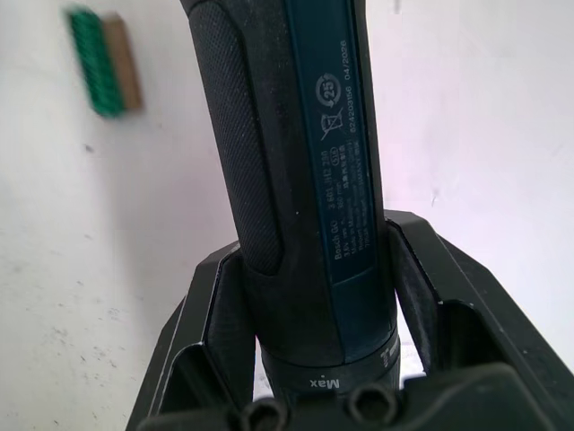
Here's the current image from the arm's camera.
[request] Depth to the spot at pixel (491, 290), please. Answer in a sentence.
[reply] The estimated depth of the spot at pixel (491, 290) from the camera is 6.2cm.
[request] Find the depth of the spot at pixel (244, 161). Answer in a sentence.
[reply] The distance from the camera to the spot at pixel (244, 161) comes out to 7.0cm.
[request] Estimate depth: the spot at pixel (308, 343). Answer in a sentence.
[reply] In camera coordinates, the spot at pixel (308, 343) has a depth of 8.0cm.
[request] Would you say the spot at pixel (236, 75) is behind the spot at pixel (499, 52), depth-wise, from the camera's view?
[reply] no
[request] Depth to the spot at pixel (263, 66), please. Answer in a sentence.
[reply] The camera sees the spot at pixel (263, 66) at a depth of 6.3cm.
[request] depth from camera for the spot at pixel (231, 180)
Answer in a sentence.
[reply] The spot at pixel (231, 180) lies at roughly 7.4cm from the camera.
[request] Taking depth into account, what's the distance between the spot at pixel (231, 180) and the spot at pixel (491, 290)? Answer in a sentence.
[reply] The spot at pixel (491, 290) lies at a distance from the spot at pixel (231, 180) of about 5.5cm.
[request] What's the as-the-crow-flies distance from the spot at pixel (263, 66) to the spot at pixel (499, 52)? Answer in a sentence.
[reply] distance from the spot at pixel (263, 66) to the spot at pixel (499, 52) is roughly 13.2cm
